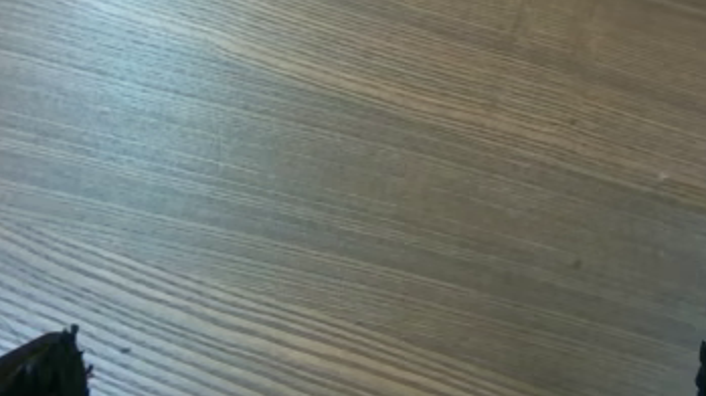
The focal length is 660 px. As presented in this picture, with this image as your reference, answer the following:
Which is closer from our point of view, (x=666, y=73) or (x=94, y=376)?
(x=666, y=73)

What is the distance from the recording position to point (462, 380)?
0.372 meters

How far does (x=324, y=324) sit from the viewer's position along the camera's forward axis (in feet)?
1.230

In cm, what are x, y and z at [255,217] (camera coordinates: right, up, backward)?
(-5.3, -1.0, -37.5)

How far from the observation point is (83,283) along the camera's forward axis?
0.382 meters

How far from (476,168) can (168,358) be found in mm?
201

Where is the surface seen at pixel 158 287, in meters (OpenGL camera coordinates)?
(-0.107, -0.049, -0.380)

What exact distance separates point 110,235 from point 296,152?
113 millimetres

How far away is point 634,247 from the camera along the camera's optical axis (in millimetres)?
364

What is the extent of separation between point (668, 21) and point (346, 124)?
0.196 metres

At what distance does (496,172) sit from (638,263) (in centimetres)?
9.6

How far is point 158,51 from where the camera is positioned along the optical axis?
14.75 inches

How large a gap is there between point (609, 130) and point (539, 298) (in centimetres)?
10.4

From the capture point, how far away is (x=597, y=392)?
1.207 feet

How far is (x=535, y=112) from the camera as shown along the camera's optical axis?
36.5cm

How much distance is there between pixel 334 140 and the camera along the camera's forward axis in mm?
371

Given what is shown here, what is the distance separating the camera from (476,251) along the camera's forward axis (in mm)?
369

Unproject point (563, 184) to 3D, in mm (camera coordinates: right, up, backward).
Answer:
(120, 7, -365)

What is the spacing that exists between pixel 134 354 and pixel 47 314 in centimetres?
5.3
